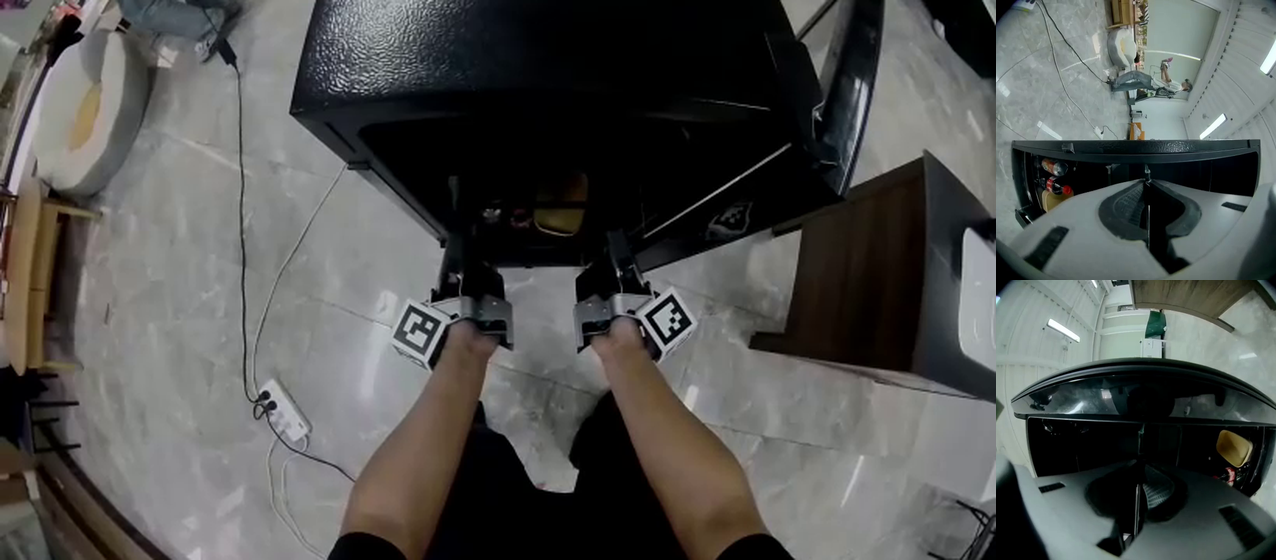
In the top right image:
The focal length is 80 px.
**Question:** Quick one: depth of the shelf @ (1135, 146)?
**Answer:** It's about 0.4 feet away.

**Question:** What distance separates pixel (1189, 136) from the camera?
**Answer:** That's 10.7 feet.

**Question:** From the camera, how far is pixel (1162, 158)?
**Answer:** Its depth is about 0.4 feet.

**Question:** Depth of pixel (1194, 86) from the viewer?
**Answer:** Maybe 7.3 feet.

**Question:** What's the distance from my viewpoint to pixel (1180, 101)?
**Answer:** Somewhere near 9.8 feet.

